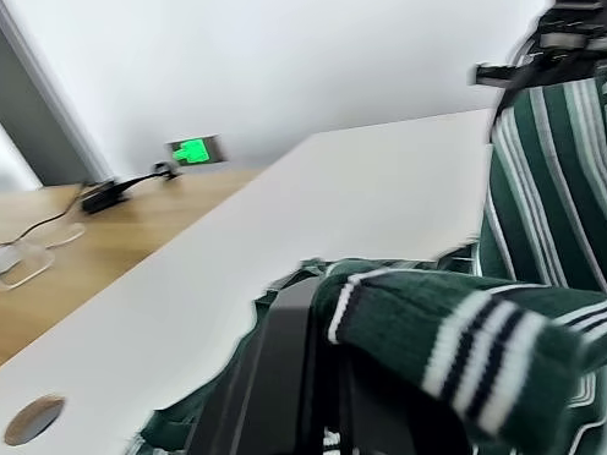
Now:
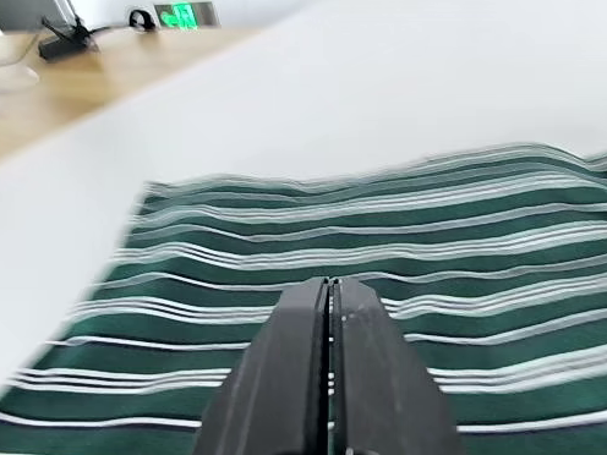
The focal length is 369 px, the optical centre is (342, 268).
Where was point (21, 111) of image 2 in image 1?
[73, 263]
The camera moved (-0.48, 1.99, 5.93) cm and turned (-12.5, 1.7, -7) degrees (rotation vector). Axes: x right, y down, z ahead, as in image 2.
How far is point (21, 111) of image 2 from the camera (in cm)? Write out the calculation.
In image 1: (73, 263)
Lens distortion: small
With the camera's turn undone = (73, 263) rotated by (12.5, -1.7, 7) degrees = (53, 144)
Disparity in y = 144 - 111 = 33 px
Pixels from centre = 144 - 268 = -124 px
Depth = (focal length × move down - pixels from centre × move ahead) / disparity = (369 × 1.99 - (-124) × 5.93) / 33 = (734.31 - (-735.32)) / 33 = 1469.63 / 33 = 44.5 cm
